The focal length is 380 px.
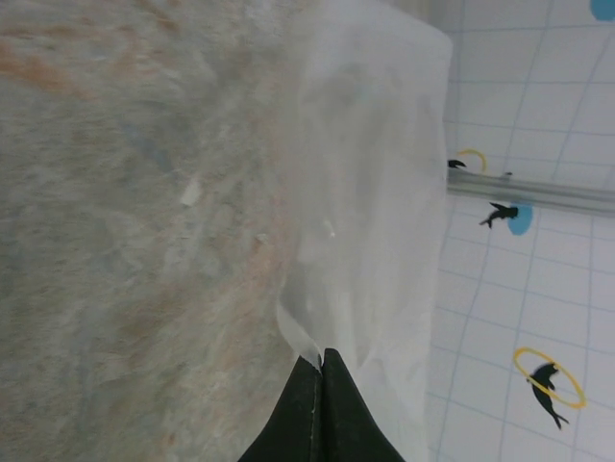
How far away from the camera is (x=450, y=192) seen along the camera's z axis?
79.1cm

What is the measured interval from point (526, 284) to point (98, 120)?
28.26 inches

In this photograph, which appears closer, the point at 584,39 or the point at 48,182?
the point at 48,182

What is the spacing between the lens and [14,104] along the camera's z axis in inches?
3.32

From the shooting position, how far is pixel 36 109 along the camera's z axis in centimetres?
8.8

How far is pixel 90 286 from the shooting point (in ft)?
0.364

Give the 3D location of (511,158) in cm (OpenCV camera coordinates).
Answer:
(37.2, -13.6, 69.3)

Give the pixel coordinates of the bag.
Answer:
(375, 192)

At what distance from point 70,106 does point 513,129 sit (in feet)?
2.276

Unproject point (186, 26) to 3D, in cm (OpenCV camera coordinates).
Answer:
(-4.1, -6.8, 12.4)

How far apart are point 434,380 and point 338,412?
626 mm

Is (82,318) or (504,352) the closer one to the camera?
(82,318)

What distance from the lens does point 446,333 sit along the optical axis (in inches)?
25.61

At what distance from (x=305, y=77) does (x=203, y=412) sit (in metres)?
0.176

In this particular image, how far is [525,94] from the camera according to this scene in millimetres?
577

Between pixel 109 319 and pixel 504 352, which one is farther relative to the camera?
pixel 504 352

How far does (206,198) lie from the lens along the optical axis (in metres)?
0.150

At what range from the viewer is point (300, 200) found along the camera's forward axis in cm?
22.3
